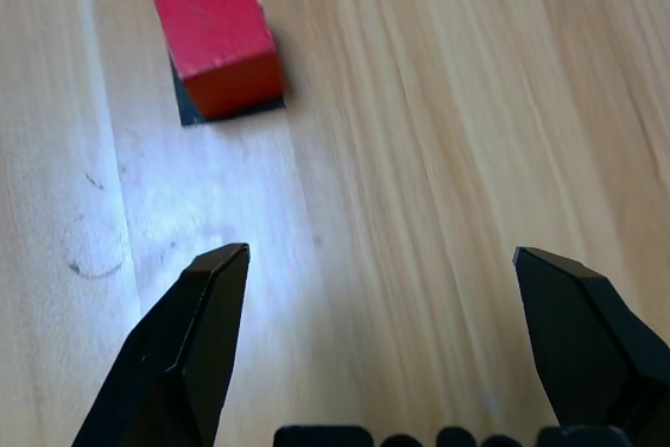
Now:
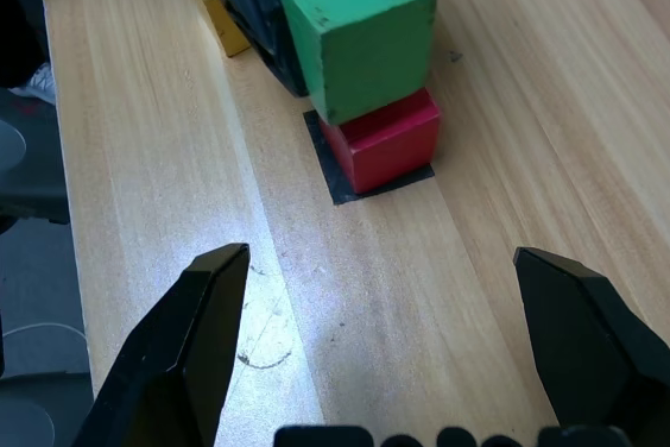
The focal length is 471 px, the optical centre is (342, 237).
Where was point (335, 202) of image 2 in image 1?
[183, 124]
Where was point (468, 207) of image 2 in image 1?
[312, 144]
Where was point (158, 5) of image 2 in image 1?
out of view
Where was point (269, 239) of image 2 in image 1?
[112, 154]
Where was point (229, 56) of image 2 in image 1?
out of view
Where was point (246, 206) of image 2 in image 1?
[93, 117]
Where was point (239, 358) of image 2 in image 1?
[70, 268]
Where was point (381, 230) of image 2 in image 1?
[224, 157]
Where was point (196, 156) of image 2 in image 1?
[46, 58]
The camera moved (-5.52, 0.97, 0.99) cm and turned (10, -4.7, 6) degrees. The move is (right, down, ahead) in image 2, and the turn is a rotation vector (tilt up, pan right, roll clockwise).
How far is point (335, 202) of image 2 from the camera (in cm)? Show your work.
Match in image 1: (183, 124)
Lens distortion: small
Corrected for the turn = (183, 124) rotated by (-10, 4.7, -6) degrees = (222, 224)
Disparity in x = 222 - 335 = -113 px
Pixels from centre = 222 - 342 = -120 px
Depth = (focal length * move right - pixels from centre * move ahead) / disparity = (471 * (-5.52) - (-120) * 0.99) / (-113) = (-2599.92 - (-118.8)) / (-113) = -2481.12 / (-113) = 22.0 cm
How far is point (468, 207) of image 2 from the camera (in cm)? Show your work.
Match in image 1: (312, 144)
Lens distortion: small
Corrected for the turn = (312, 144) rotated by (-10, 4.7, -6) degrees = (346, 229)
Disparity in x = 346 - 468 = -122 px
Pixels from centre = 346 - 342 = 4 px
Depth = (focal length * move right - pixels from centre * move ahead) / disparity = (471 * (-5.52) - 4 * 0.99) / (-122) = (-2599.92 - 3.96) / (-122) = -2603.88 / (-122) = 21.3 cm
